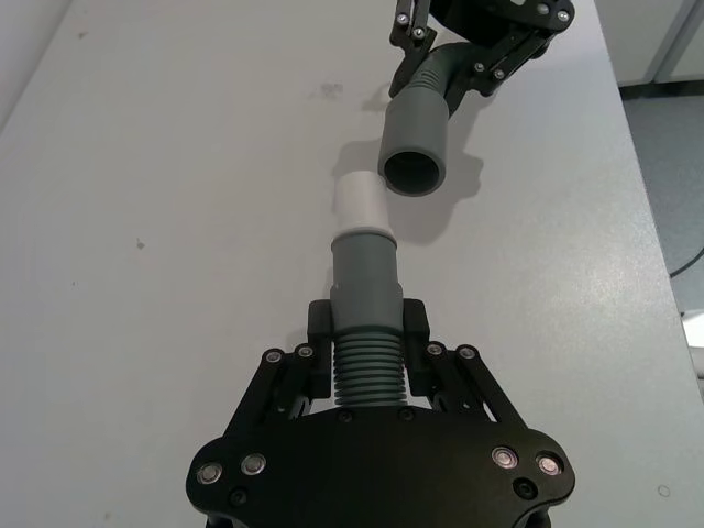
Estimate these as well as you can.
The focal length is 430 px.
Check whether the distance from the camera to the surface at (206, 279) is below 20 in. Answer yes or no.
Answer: yes
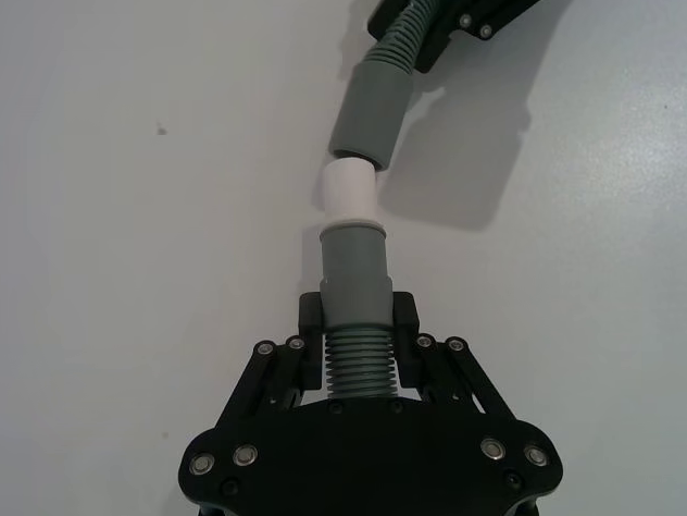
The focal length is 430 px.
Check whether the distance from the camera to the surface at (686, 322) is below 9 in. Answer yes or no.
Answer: yes
